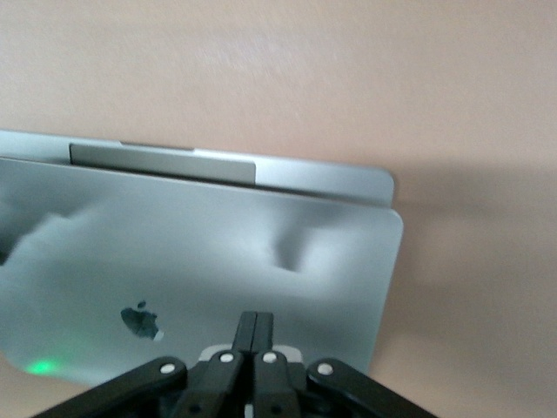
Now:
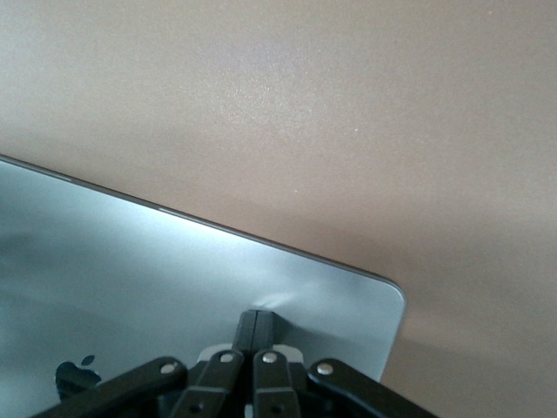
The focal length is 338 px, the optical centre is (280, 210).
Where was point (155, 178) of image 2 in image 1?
[186, 128]
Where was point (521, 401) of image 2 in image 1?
[487, 239]
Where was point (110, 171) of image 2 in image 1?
[150, 131]
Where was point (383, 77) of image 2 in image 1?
[348, 11]
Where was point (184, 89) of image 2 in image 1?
[195, 52]
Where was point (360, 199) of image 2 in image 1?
[347, 112]
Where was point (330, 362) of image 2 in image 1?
on the gripper
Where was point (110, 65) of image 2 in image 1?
[131, 44]
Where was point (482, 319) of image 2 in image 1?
[451, 185]
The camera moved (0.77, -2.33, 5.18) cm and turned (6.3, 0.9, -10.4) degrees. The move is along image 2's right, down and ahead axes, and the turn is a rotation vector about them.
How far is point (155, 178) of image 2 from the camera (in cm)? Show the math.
Same point in image 1: (186, 128)
Lens distortion: small
Corrected for the turn = (186, 128) rotated by (-6.3, -0.9, 10.4) degrees = (195, 150)
Shift in x = 195 − 155 = 40 px
Pixels from centre = 195 − 280 = -85 px
Depth = (focal length × move right − pixels from centre × move ahead) / shift = (338 × 0.77 − (-85) × 5.18) / 40 = (260.26 − (-440.3)) / 40 = 700.56 / 40 = 17.5 cm
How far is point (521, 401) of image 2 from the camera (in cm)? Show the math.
Same point in image 1: (487, 239)
Lens distortion: small
Corrected for the turn = (487, 239) rotated by (-6.3, -0.9, 10.4) degrees = (472, 313)
Shift in y = 313 − 401 = -88 px
Pixels from centre = 313 − 210 = 103 px
Depth = (focal length × move down − pixels from centre × move ahead) / shift = (338 × (-2.33) − 103 × 5.18) / (-88) = (-787.54 − 533.54) / (-88) = -1321.08 / (-88) = 15.0 cm
